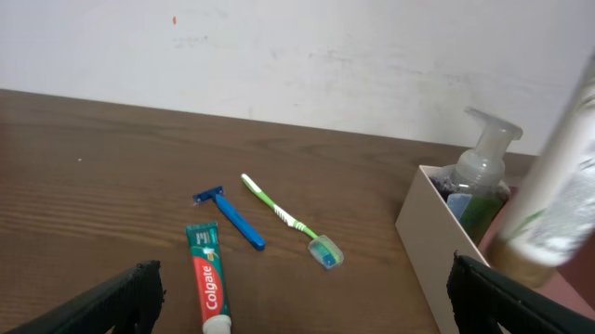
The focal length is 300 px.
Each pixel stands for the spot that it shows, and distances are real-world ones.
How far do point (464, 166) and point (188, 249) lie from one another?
29.2cm

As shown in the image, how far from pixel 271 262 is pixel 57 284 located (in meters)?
0.187

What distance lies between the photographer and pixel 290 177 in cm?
45.3

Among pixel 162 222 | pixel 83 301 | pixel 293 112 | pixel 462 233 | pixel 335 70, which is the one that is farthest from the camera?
pixel 293 112

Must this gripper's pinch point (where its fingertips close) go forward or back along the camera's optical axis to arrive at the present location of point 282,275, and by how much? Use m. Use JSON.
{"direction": "forward", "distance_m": 0.206}

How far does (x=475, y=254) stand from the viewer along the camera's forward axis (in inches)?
9.10

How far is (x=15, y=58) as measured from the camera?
547 millimetres

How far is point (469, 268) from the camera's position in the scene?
85mm

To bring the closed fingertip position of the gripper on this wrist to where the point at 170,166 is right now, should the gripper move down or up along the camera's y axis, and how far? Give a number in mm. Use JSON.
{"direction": "up", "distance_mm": 36}

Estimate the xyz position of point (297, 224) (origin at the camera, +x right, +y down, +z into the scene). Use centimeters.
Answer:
(-0.3, 6.6, 35.3)

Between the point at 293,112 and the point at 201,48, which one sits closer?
the point at 201,48

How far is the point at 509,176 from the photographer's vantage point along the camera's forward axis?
567mm

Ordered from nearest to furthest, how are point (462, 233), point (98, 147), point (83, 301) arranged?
1. point (83, 301)
2. point (462, 233)
3. point (98, 147)

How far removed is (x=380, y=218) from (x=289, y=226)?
0.126 metres

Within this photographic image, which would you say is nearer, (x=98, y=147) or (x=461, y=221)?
(x=461, y=221)

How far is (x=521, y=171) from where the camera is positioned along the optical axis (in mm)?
594

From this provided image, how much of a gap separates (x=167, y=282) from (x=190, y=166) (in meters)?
0.202

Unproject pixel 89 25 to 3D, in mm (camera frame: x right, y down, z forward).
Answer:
(-368, -249, 521)

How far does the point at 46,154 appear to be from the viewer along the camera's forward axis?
41.3 cm

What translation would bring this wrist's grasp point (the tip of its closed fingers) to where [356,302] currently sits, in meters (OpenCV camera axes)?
(0.054, 0.095, 0.190)

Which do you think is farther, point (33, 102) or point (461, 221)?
point (33, 102)

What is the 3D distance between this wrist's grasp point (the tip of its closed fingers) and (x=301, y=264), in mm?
230

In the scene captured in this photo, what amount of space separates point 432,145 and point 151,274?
0.651 metres

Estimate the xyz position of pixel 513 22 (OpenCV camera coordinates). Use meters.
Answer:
(0.378, -0.258, 0.529)

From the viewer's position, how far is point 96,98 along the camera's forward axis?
23.12 inches

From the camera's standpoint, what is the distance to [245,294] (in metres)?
0.276
